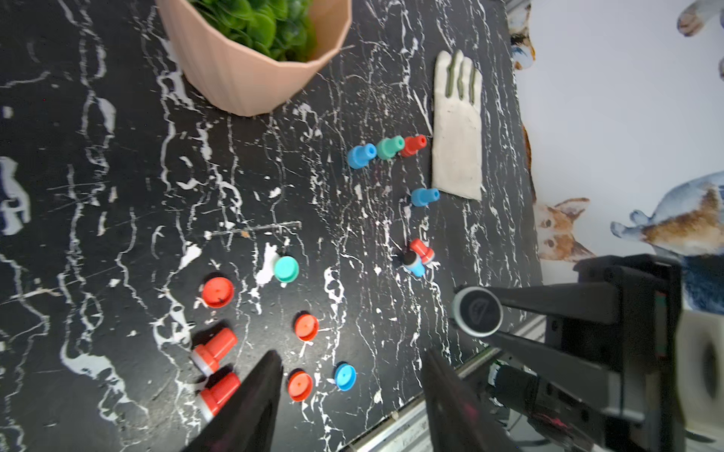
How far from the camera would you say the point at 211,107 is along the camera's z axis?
0.249m

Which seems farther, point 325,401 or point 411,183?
point 411,183

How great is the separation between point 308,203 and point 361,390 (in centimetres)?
22.8

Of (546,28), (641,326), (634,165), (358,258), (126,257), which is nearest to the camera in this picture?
(641,326)

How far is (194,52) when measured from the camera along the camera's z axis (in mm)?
173

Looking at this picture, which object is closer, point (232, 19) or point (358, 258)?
point (232, 19)

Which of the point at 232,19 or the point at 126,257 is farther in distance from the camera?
the point at 126,257

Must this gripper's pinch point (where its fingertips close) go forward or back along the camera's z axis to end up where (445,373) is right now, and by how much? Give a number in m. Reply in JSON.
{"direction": "back", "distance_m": 0.019}

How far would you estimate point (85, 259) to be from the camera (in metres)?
0.194

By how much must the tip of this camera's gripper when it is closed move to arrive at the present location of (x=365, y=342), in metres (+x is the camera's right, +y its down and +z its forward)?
(0.015, 0.097, 0.231)

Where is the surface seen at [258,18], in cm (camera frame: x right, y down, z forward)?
(-6.4, -12.8, 17.1)

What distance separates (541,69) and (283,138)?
66.7 centimetres

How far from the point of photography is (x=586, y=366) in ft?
0.423

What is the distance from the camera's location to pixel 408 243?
0.379m

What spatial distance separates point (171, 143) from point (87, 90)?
64 millimetres

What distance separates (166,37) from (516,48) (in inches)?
29.88

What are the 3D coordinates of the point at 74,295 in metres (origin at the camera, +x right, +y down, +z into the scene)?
(-0.210, 0.053, 0.190)

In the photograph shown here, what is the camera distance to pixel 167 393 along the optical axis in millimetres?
216

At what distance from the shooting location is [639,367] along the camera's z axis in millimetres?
125

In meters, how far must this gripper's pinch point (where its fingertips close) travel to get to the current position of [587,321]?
0.148

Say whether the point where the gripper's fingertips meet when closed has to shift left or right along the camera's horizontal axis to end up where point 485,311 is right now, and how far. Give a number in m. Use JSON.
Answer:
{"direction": "right", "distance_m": 0.076}

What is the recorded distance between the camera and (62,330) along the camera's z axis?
0.609 ft

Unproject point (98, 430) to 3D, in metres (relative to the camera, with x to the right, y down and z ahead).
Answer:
(-0.194, 0.150, 0.192)

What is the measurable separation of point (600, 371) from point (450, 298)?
0.995 ft

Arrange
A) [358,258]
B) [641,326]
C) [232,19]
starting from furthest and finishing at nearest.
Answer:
1. [358,258]
2. [232,19]
3. [641,326]

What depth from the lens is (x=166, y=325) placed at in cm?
21.9

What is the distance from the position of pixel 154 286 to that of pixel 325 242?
165 millimetres
